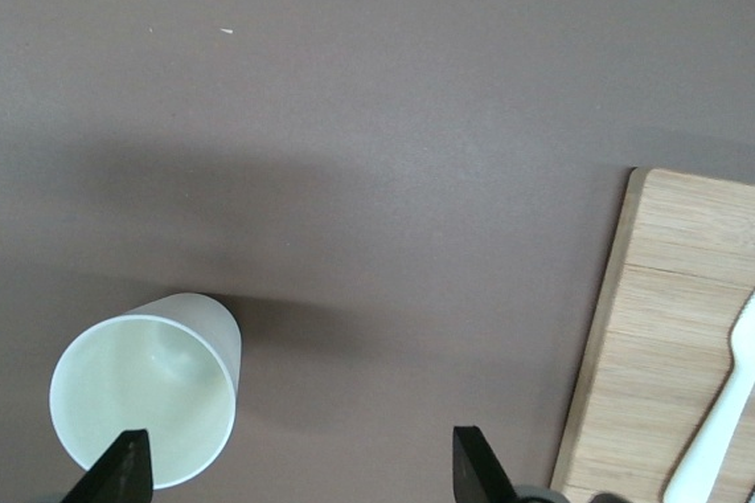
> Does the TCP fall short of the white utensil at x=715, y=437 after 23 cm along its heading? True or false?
False.
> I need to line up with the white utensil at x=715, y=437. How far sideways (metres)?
0.224 m right.
